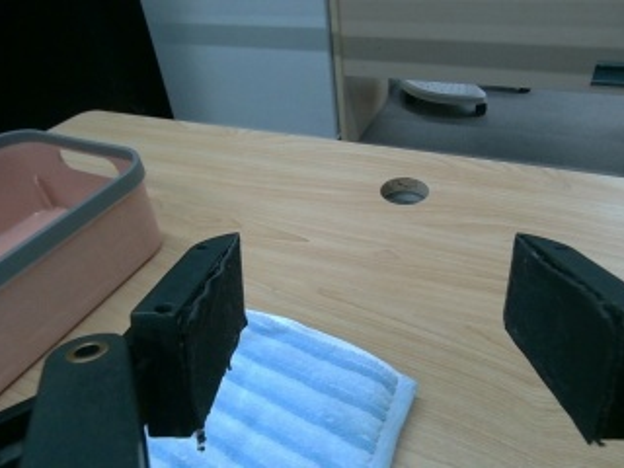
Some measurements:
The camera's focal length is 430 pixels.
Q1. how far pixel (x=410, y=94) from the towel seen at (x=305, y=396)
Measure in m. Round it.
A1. approx. 2.00 m

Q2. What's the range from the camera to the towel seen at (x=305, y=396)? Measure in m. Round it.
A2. approx. 0.25 m

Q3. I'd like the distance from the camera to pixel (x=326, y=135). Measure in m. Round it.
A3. approx. 1.63 m

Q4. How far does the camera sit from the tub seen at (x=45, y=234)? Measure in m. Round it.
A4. approx. 0.29 m

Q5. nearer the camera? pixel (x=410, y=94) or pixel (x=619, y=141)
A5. pixel (x=619, y=141)

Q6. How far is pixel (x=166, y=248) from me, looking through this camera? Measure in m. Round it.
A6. approx. 0.40 m

